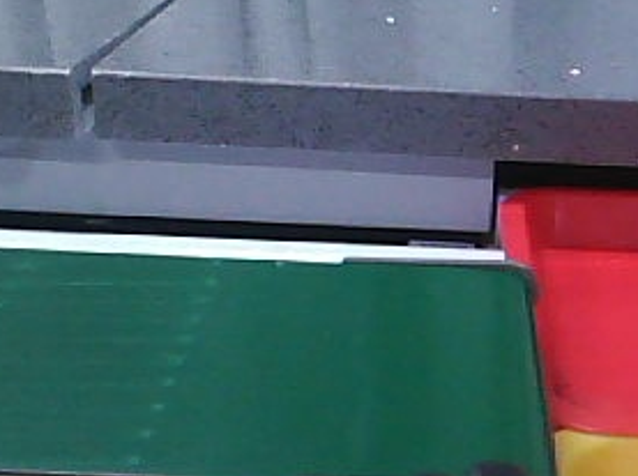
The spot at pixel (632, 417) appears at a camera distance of 0.418 metres.
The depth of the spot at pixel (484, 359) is 0.387 metres.
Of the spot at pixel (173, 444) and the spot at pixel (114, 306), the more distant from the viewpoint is the spot at pixel (114, 306).
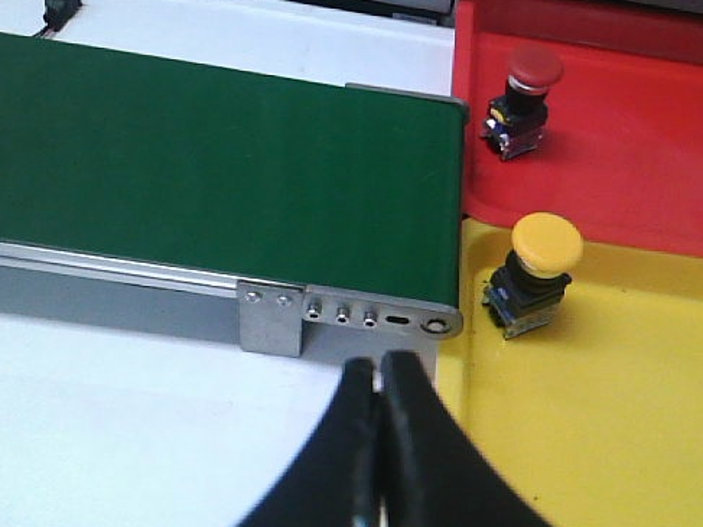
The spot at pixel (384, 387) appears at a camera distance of 0.101 metres.
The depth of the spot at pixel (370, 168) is 0.400 metres.
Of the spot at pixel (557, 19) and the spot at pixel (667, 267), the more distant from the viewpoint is the spot at pixel (557, 19).
